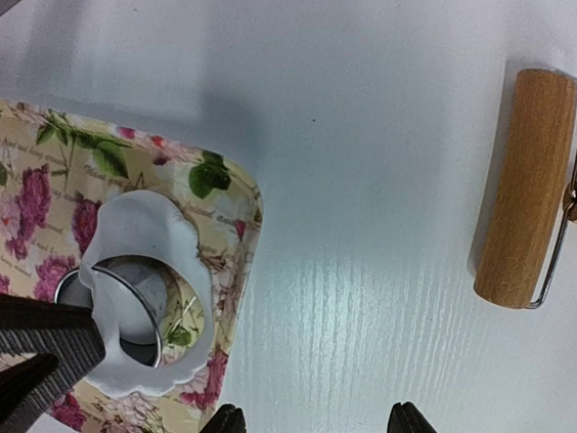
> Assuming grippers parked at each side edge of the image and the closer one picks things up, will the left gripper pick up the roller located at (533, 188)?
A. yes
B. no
B
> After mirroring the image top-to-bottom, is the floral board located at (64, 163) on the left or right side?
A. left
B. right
A
